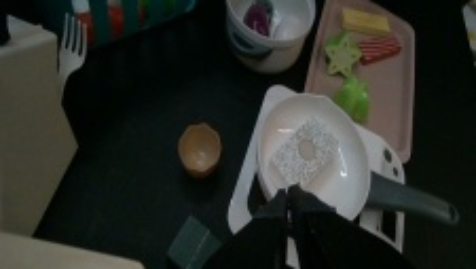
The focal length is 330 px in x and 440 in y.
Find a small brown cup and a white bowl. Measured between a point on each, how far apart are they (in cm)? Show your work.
Small brown cup: at (199, 149), depth: about 36.1 cm
White bowl: at (269, 1), depth: about 47.8 cm
Offset in the image plane: about 17.7 cm
Depth offset = 47.8 - 36.1 = 11.7 cm
Total distance = sqrt(offset in the image plane^2 + depth offset^2) = sqrt(17.7^2 + 11.7^2) = 21.2 cm
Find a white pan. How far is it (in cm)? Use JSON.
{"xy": [360, 195], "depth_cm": 32.0}
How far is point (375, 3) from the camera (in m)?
0.557
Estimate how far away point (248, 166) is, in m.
0.344
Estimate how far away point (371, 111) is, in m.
0.453
